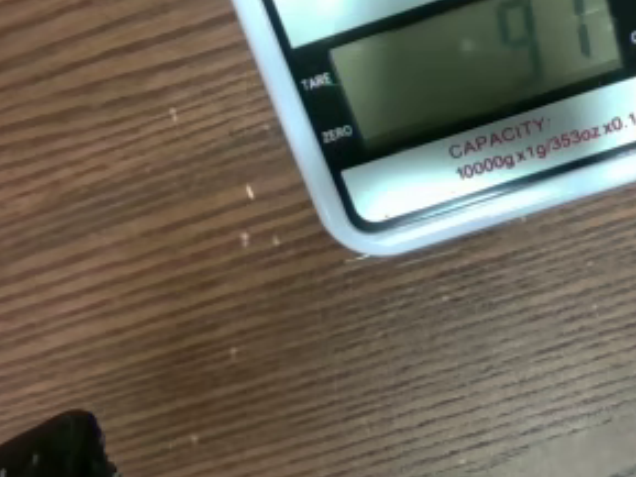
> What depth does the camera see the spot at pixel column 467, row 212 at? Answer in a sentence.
The spot at pixel column 467, row 212 has a depth from the camera of 0.139m.
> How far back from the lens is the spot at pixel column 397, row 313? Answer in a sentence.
Relative to the camera, the spot at pixel column 397, row 313 sits at a depth of 0.163m.
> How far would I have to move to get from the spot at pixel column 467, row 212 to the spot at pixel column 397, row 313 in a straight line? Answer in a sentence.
The distance of the spot at pixel column 467, row 212 from the spot at pixel column 397, row 313 is about 0.035m.
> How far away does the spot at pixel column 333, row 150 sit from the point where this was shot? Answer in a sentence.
The camera sees the spot at pixel column 333, row 150 at a depth of 0.139m.
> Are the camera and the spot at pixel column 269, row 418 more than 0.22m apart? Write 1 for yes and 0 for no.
0
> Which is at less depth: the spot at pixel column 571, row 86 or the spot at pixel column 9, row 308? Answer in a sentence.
Between the spot at pixel column 571, row 86 and the spot at pixel column 9, row 308, the lens is nearest to the spot at pixel column 571, row 86.
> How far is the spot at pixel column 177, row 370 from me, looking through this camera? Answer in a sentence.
The spot at pixel column 177, row 370 sits 0.177m from the camera.
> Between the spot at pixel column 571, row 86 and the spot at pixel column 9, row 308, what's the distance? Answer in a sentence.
A string stretched from the spot at pixel column 571, row 86 to the spot at pixel column 9, row 308 would measure 0.135m.
